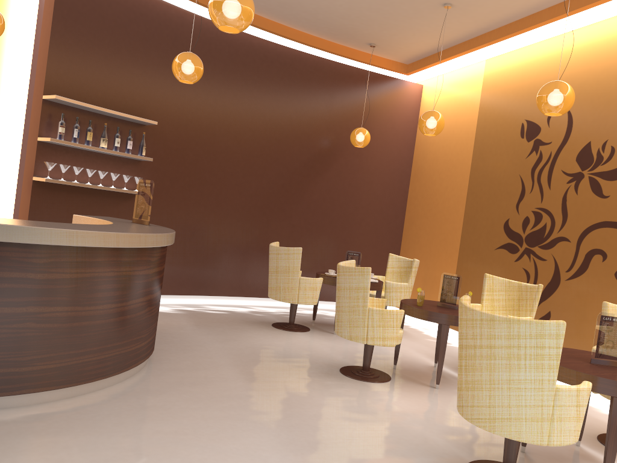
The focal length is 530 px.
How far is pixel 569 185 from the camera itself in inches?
231

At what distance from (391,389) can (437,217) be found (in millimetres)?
3997

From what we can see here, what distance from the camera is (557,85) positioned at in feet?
14.4

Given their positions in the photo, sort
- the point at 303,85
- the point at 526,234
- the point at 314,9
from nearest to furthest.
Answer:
1. the point at 526,234
2. the point at 314,9
3. the point at 303,85

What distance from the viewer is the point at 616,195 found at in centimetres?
533

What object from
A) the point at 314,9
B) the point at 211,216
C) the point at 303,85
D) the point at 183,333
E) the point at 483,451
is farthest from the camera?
the point at 303,85

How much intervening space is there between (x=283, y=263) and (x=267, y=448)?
325 centimetres

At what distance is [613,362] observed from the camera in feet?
11.3

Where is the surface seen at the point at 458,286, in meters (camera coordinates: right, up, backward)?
(1.44, -0.52, -5.14)

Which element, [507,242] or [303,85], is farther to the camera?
[303,85]

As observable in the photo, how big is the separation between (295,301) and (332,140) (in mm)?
3057

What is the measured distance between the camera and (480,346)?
2.91 metres

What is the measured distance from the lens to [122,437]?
9.86ft

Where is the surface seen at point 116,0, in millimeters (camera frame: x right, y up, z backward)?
(-2224, 2678, -6193)

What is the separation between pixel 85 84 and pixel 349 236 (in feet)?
14.4

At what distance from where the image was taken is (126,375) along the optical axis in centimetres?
395

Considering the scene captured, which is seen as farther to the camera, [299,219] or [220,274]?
[299,219]

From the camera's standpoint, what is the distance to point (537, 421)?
2.76m

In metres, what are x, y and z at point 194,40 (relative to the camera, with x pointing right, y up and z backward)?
(-1.49, 2.50, -6.97)

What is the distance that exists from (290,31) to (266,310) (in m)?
3.95

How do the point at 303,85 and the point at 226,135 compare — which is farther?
the point at 303,85

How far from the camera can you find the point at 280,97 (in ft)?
25.6

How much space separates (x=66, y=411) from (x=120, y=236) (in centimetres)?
112
